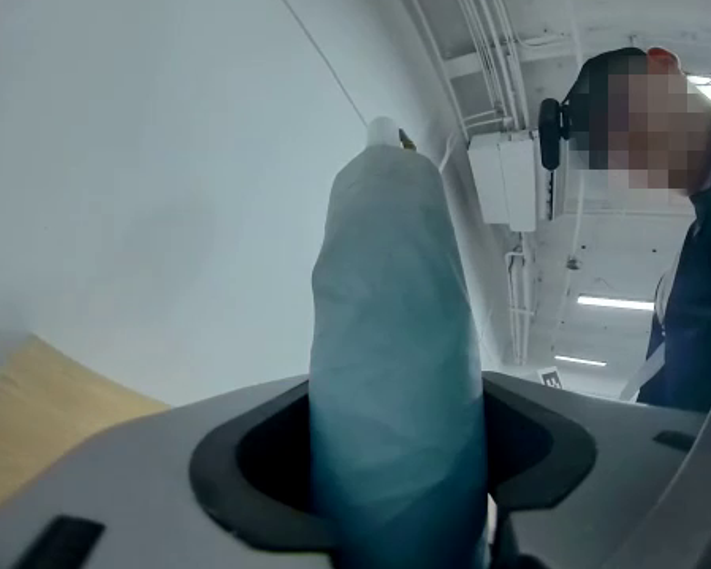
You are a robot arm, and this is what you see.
the point at (260, 119) z distance from camera	0.713 m
nearer of the point at (334, 149) and the point at (464, 118)	the point at (334, 149)
camera-nearest of the point at (271, 146) and the point at (428, 151)	the point at (271, 146)
estimated depth of the point at (284, 335)	0.947 m
the point at (490, 297) depth	3.477 m
